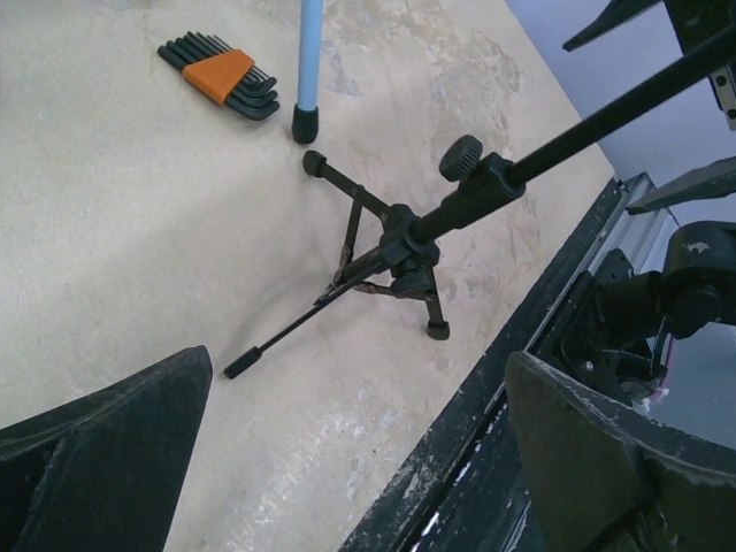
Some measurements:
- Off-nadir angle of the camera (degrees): 39
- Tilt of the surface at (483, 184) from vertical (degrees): 2
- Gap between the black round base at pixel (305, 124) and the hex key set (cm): 1.3
